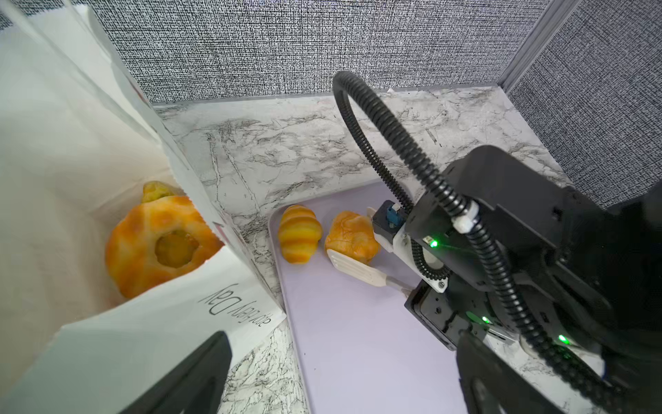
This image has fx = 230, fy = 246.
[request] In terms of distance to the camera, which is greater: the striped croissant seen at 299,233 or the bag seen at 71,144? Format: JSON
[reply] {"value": "striped croissant"}
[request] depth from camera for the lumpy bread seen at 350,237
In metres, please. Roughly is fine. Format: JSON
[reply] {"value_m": 0.34}
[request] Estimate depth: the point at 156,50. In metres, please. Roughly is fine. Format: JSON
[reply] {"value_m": 0.44}
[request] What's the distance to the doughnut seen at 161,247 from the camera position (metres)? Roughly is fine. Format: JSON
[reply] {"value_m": 0.23}
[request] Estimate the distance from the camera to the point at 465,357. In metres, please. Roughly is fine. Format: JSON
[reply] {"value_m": 0.09}
